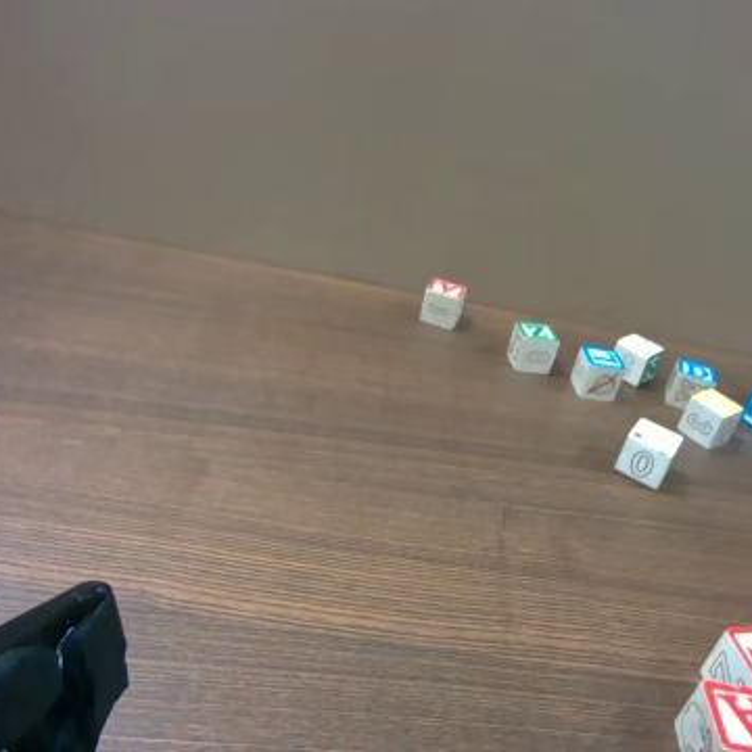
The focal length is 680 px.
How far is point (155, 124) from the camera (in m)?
0.559
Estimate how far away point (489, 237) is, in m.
0.608
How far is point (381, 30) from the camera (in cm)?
52.2
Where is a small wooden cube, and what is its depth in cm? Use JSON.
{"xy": [596, 372], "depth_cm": 51.3}
